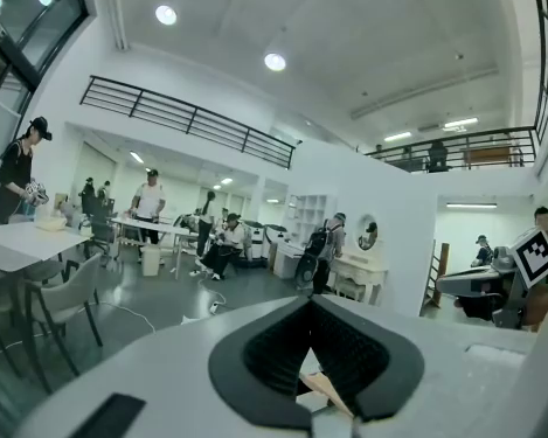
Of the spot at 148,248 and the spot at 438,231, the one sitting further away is the spot at 438,231.
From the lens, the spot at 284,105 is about 5.4 meters away.
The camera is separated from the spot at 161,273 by 2.8 meters.
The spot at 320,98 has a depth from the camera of 5.5 meters.
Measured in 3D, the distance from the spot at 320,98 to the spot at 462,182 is 5.4 meters.
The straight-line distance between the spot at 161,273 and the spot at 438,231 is 6.0 meters.
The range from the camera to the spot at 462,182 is 2.3 meters.
